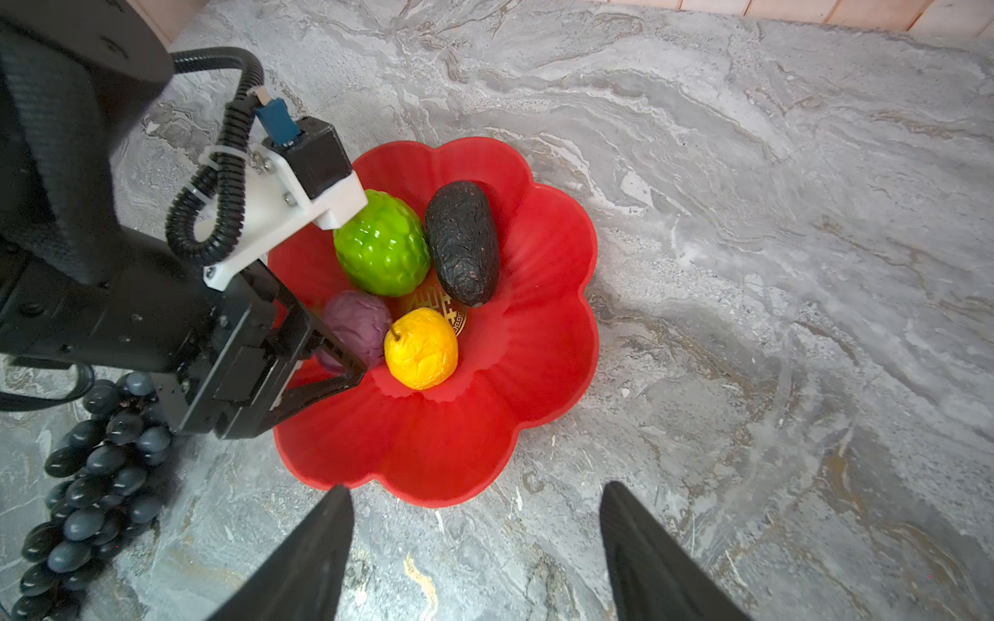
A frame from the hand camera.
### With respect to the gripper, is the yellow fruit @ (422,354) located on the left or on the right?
Confirmed: left.

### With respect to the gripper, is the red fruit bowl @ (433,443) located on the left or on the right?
Confirmed: left.

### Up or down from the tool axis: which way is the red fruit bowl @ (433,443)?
Go down.

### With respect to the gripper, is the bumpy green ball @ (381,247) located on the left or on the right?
Confirmed: left.

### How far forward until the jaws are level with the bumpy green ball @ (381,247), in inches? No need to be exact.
About 7 in, forward only.

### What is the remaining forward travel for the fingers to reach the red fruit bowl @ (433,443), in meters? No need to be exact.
About 0.10 m along the axis.

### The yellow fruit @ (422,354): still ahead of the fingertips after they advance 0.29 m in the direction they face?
No.

